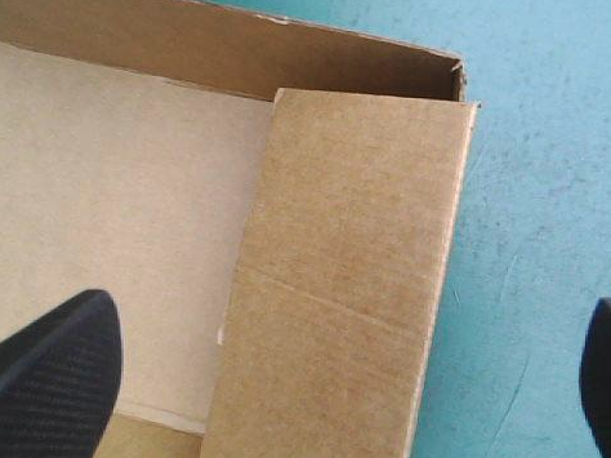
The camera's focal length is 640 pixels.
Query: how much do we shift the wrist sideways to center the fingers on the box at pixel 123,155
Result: left by 127 mm
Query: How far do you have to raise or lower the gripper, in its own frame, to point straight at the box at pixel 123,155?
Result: down by 45 mm
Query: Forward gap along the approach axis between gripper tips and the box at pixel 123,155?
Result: 233 mm
